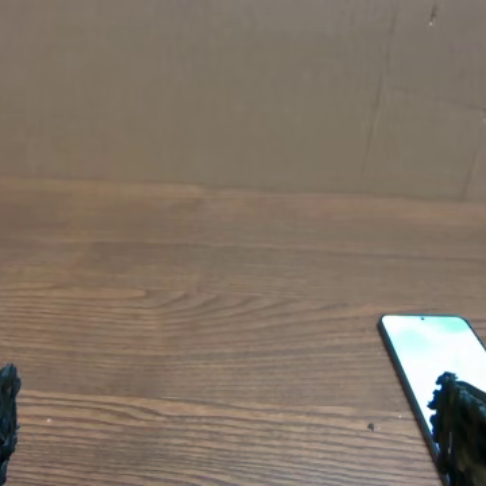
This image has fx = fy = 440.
The phone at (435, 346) sits 30.2 centimetres from the gripper's fingertips.
